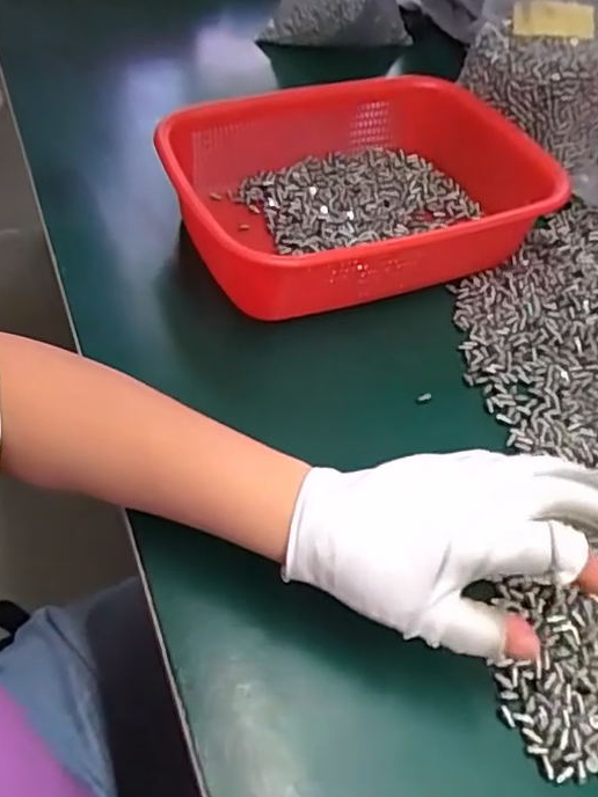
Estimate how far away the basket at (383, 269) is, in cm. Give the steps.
Opposite edges: (189, 239), (559, 165)
Actual span ≈ 30.0 cm
Span in the image = sqrt((559 - 189)^2 + (239 - 165)^2) = 377 px
Focal length ≈ 700 px
Depth = focal length * actual span / span in the image = 700 * 30.0 / 377 = 55.7 cm
